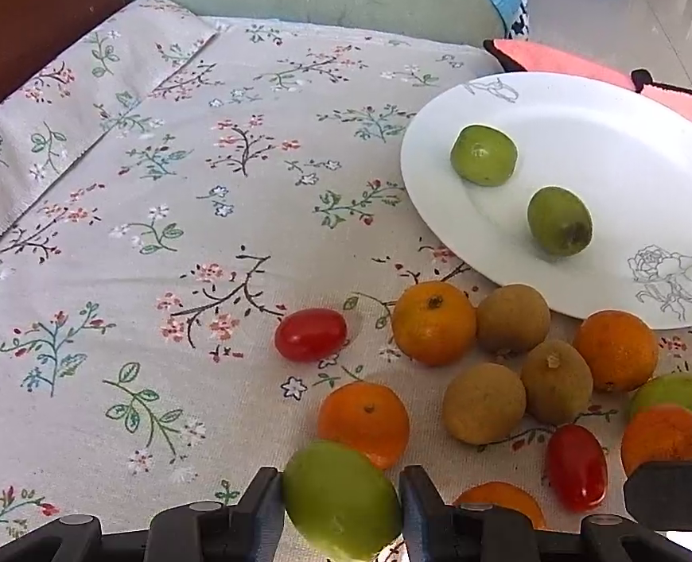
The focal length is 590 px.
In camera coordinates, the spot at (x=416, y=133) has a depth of 31.3 centimetres.
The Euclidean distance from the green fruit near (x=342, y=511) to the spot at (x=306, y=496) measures 1.0 centimetres.
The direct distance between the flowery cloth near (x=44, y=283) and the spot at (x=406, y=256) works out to 16.8 centimetres.
